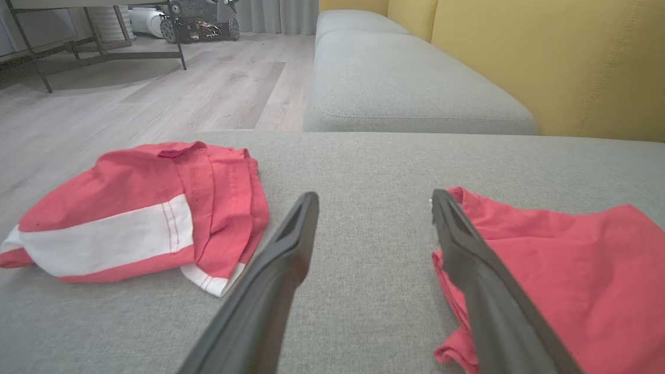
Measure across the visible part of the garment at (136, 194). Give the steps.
True size ≈ 10.1 cm
Opposite edges: (129, 277), (141, 146)
Size in the image = sqrt((141 - 129)^2 + (277 - 146)^2) = 132 px
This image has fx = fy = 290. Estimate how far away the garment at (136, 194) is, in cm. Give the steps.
Distance from the camera = focal length * true size / size in the image = 290 * 10.1 / 132 = 22.2 cm
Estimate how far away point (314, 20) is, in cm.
336.9
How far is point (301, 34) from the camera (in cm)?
336.8
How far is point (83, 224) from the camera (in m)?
0.201
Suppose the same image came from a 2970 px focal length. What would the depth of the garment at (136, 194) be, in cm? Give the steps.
Distance from the camera = focal length * true size / size in the image = 2970 * 10.1 / 132 = 227.2 cm
